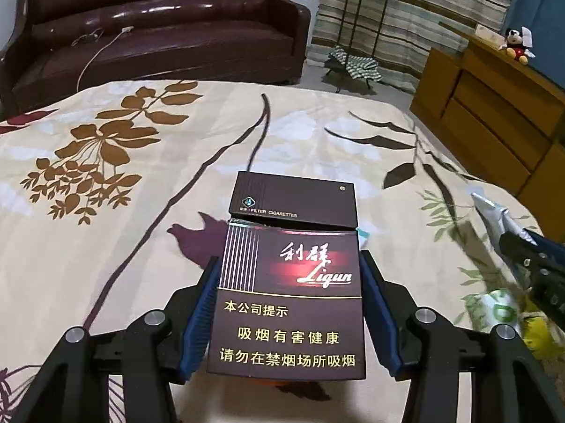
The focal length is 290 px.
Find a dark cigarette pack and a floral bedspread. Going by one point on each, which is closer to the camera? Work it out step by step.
Dark cigarette pack: at (288, 311), depth ≈ 9.5 cm
Floral bedspread: at (75, 212), depth ≈ 18.1 cm
Depths: 9.5 < 18.1
Closer to the camera: dark cigarette pack
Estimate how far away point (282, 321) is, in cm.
9.3
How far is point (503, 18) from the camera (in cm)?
129.7
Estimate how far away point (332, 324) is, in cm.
9.3
